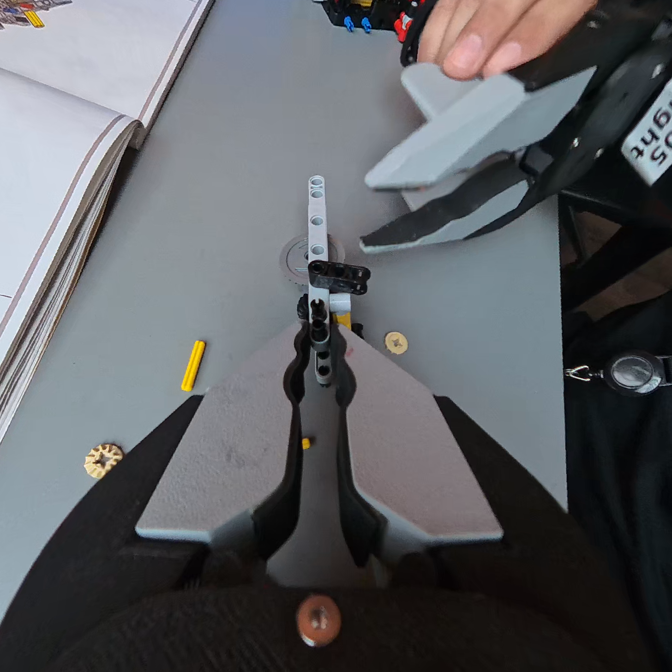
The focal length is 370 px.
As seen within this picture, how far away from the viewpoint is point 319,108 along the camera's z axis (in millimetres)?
268

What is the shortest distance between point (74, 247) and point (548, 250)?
0.291m

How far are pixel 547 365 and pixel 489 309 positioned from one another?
4.8cm

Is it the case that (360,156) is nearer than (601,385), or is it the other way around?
(360,156)

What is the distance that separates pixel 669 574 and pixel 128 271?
0.357m

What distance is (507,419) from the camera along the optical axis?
0.204 meters

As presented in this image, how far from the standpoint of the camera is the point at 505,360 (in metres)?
0.222

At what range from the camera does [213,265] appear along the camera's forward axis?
0.190m

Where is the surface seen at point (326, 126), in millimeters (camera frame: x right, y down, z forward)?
(-8, -141, 262)

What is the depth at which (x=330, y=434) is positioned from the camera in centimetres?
17.0

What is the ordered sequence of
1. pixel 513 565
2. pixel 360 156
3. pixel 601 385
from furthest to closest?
pixel 601 385 → pixel 360 156 → pixel 513 565

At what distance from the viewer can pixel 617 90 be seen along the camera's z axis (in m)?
0.174

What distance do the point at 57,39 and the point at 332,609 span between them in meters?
0.305

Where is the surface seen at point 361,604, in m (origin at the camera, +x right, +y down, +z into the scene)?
(0.003, 0.037, 0.049)

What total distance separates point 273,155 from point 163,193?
0.238 ft

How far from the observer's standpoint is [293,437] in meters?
0.082

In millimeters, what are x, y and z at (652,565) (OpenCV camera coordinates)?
(200, 147, 234)

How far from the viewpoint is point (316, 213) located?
166 mm

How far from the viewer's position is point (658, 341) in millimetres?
288

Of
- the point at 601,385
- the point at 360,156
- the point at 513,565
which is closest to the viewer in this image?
the point at 513,565

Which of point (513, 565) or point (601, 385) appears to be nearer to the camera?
point (513, 565)

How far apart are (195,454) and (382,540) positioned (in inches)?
1.64

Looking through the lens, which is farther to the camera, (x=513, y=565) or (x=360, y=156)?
(x=360, y=156)
